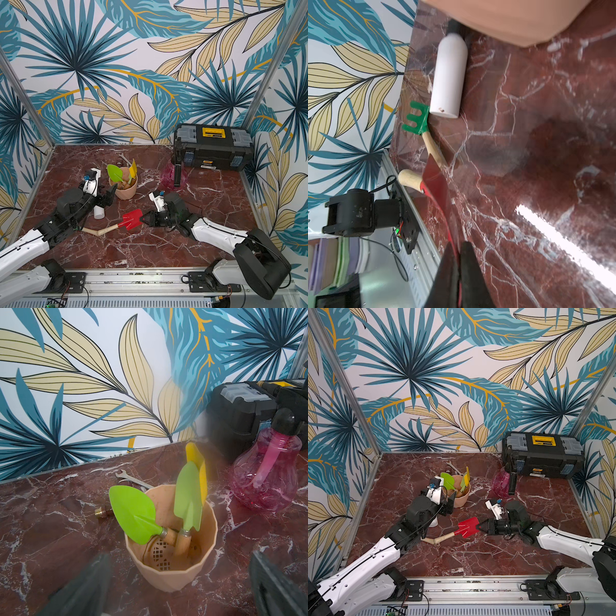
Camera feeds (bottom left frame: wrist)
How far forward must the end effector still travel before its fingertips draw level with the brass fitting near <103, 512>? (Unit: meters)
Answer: 0.229m
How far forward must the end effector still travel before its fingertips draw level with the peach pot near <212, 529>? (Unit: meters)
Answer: 0.130m
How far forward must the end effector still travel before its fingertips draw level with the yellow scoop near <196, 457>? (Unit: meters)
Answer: 0.163m
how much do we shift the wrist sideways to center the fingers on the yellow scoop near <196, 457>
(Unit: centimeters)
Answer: 2.6cm right
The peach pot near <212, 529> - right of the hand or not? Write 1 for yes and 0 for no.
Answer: 1
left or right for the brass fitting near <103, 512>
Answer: left
